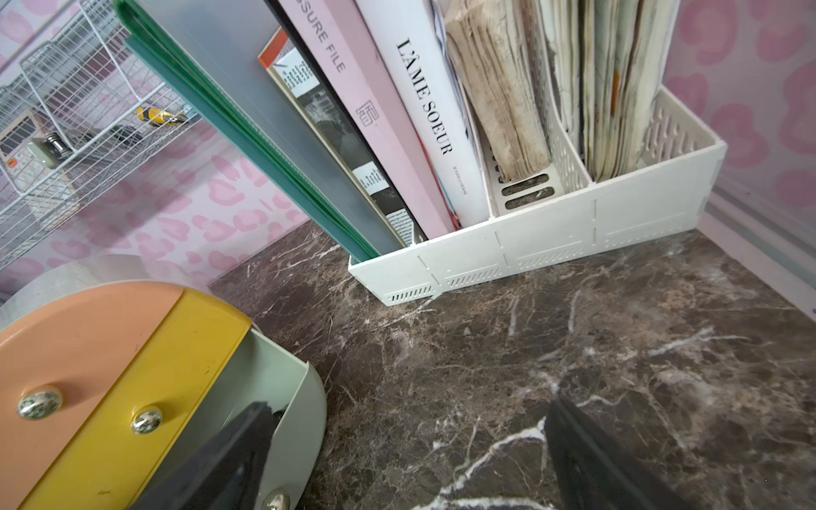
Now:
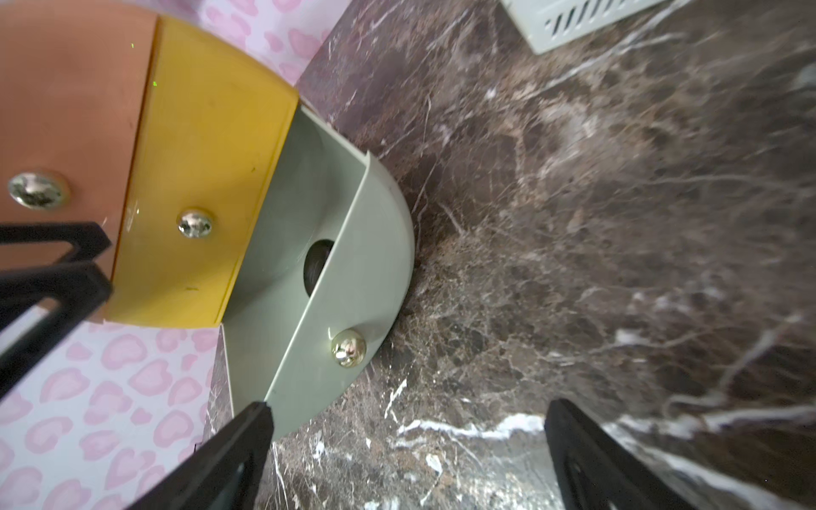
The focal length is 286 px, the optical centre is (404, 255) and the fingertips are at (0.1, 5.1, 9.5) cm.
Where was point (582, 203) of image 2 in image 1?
[412, 379]
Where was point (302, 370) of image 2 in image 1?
out of view
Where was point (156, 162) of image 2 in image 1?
[139, 374]
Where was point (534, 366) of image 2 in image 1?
[401, 479]
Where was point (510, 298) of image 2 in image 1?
[386, 439]
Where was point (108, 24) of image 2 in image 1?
[152, 295]
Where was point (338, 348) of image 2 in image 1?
[268, 505]
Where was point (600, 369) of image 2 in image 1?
[429, 467]
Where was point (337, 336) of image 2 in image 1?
[268, 496]
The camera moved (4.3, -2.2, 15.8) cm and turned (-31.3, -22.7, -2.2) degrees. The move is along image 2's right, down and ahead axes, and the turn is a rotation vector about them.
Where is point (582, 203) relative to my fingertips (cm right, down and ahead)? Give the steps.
In image 1: (412, 379)
Lens distortion: small
With the camera's turn undone = (412, 379) rotated by (31.3, 22.7, 2.2) degrees = (529, 219)
Shift in x = 529 − 582 = -53 px
Pixels from centre = 529 − 404 = 125 px
Depth = (focal length × move right − pixels from centre × move ahead) / shift = (286 × 4.3 − 125 × 15.8) / (-53) = (1229.8 − 1975) / (-53) = -745.2 / (-53) = 14.1 cm
Right of the camera ≈ 8.7 cm
Down from the camera ≈ -2.4 cm
Offset = (right, down, depth) − fingertips = (8.7, -2.4, 14.1) − (0.1, 5.1, 9.5) = (8.6, -7.5, 4.6) cm
Is that point where the fingertips would close? no
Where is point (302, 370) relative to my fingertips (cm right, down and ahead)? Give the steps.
In image 1: out of view, so can't triangulate
Depth by eye ≈ 18.3 cm
Right of the camera ≈ -6.5 cm
Down from the camera ≈ 6.9 cm
Offset = (right, down, depth) − fingertips = (-6.5, 6.9, 18.3) − (0.1, 5.1, 9.5) = (-6.6, 1.8, 8.8) cm
Is that point where the fingertips would close? no
